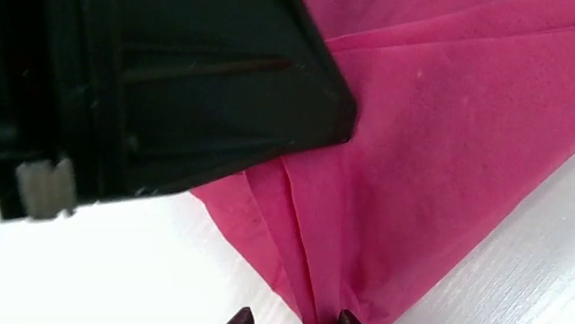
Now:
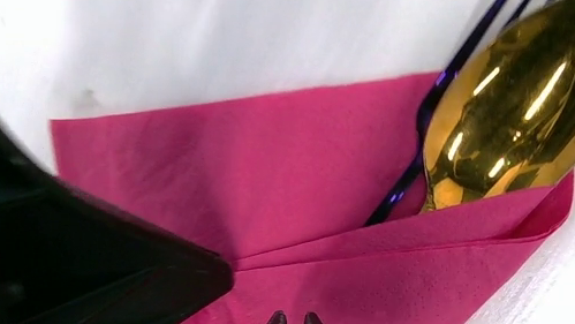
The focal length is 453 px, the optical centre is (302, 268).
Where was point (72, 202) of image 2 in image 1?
moved
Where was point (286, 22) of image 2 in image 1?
out of view
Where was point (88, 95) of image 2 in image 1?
out of view
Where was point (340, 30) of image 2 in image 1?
out of view
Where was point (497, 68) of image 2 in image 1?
out of view
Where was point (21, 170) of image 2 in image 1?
moved
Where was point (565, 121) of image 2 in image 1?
out of view
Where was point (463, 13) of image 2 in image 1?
out of view
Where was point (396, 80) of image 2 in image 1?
out of view
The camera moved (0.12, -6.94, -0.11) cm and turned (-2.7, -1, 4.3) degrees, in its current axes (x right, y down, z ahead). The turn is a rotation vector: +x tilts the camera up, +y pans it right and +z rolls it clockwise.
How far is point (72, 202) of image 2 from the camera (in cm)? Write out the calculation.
Match in image 1: it moved, so can't triangulate
Depth by eye ≈ 10.9 cm
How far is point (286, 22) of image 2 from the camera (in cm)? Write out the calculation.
Match in image 1: out of view, so can't triangulate
Depth by eye ≈ 15.6 cm
